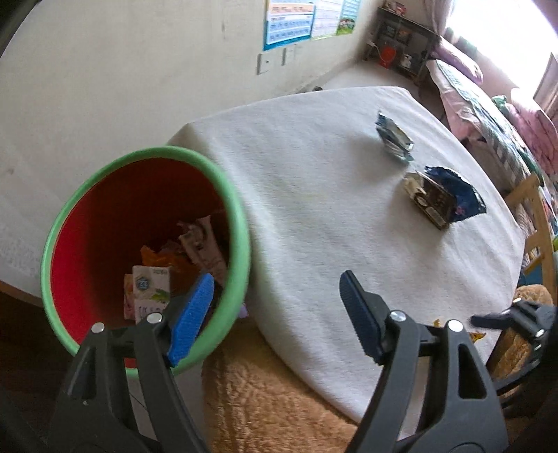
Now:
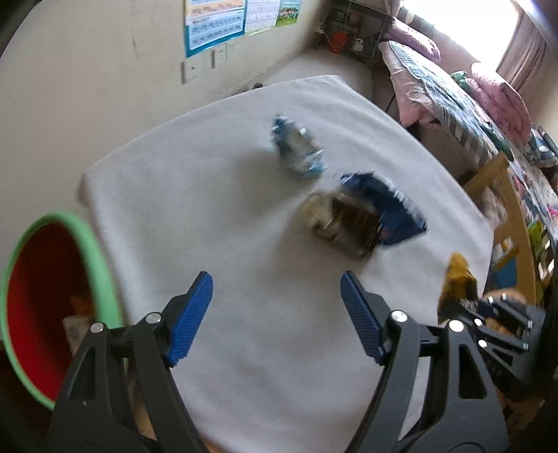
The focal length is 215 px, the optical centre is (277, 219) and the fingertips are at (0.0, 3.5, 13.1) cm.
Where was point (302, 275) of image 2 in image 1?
[406, 234]
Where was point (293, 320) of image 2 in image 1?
[402, 267]
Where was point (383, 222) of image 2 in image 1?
[458, 202]
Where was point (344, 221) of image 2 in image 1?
[431, 197]
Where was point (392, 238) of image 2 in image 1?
[464, 214]
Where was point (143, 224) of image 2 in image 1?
[272, 173]
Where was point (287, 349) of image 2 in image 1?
[398, 291]
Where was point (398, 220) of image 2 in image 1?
[468, 201]
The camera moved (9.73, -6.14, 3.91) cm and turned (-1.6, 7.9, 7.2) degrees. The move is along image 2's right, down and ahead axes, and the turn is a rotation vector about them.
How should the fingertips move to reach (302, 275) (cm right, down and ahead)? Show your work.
In image 1: (406, 234)
Lens distortion: too large to triangulate
Depth by eye ≈ 20.2 cm
Right of the camera ≈ 2.5 cm
Down from the camera ≈ 5.4 cm
From the fingertips = (right, down, depth) - fingertips = (2.5, 5.4, 20.2) - (0.0, 3.5, 13.1) = (2.5, 1.9, 7.1) cm
Between the fingers? no
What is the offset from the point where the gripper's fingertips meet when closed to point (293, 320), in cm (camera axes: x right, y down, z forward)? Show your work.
In image 1: (402, 267)
Lens distortion: too large to triangulate
Depth by eye ≈ 18.1 cm
Right of the camera ≈ 1.5 cm
Down from the camera ≈ 9.2 cm
From the fingertips = (right, down, depth) - fingertips = (1.5, 9.2, 18.1) - (0.0, 3.5, 13.1) = (1.5, 5.7, 5.0) cm
Between the fingers? no
